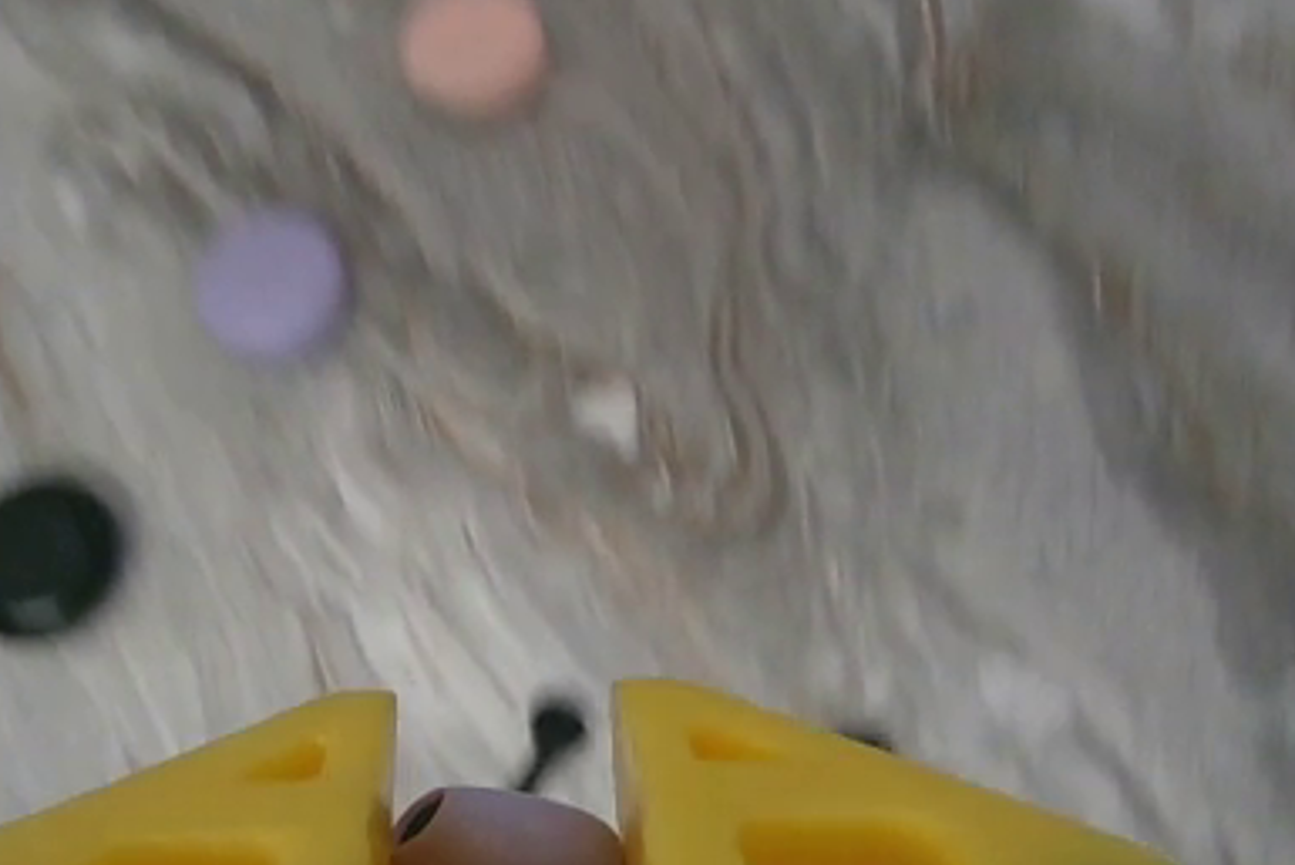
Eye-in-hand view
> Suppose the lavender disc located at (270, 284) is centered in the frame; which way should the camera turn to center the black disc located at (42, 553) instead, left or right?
left
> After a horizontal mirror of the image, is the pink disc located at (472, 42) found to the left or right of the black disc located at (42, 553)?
left
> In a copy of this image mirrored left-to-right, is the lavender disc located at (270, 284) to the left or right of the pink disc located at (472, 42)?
right
